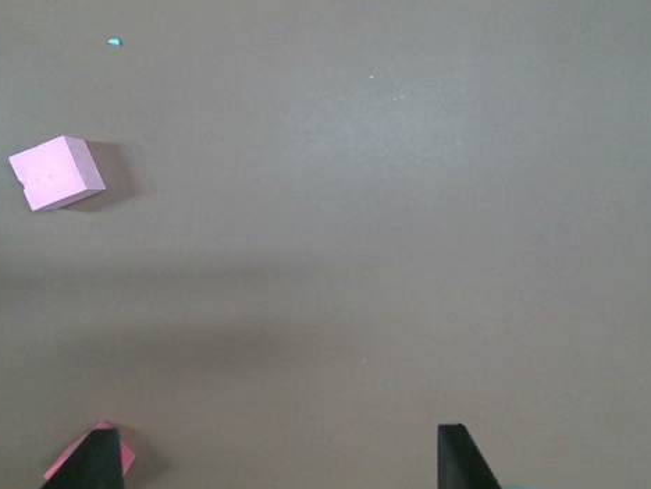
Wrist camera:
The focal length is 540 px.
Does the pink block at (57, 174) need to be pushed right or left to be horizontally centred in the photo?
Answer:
right
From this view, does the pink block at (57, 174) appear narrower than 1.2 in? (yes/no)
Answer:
no
